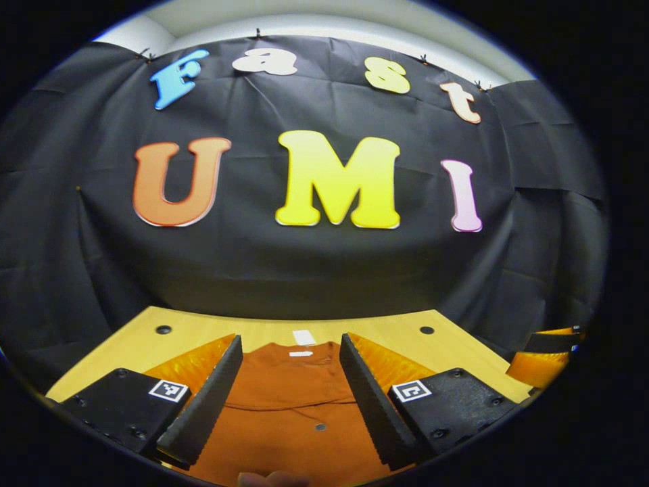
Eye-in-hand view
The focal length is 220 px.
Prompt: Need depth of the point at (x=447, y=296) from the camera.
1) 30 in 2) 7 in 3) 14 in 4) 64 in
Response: 1)

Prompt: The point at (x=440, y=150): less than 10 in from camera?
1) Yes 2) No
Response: 2)

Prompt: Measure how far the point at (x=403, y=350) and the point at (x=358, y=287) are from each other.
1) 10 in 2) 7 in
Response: 1)

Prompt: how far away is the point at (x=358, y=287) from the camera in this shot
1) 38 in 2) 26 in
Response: 2)

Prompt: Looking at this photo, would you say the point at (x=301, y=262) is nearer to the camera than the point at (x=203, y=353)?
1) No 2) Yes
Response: 1)

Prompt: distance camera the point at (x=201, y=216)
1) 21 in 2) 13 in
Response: 1)

